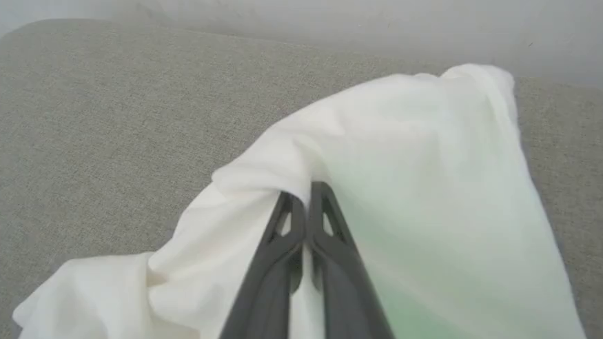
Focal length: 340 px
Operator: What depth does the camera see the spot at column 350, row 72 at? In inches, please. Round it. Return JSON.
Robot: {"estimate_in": 11}
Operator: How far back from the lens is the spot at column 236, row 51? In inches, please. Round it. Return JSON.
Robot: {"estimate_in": 12}
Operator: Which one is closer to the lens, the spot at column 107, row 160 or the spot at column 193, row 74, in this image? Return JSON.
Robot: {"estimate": "spot at column 107, row 160"}
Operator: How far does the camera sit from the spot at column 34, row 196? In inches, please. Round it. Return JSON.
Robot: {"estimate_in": 10}
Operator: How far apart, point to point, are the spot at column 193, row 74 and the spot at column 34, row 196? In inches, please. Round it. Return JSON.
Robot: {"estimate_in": 6}
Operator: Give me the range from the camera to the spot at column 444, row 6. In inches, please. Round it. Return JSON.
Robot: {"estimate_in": 12}
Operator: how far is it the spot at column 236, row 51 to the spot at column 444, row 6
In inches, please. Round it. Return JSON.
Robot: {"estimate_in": 8}
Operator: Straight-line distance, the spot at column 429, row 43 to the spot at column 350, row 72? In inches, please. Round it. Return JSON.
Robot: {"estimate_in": 6}
